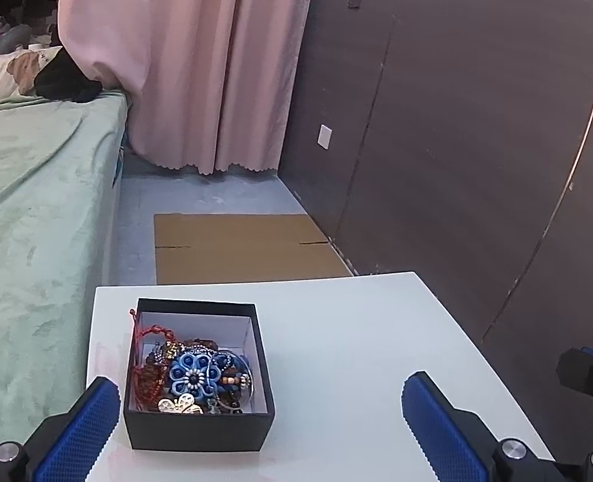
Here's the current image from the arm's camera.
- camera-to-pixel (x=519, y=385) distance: 0.65m
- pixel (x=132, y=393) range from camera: 0.22m
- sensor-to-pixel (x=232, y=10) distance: 1.30m
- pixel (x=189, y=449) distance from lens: 0.23m
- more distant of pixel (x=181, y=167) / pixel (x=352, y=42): pixel (x=181, y=167)
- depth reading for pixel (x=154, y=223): 1.32m
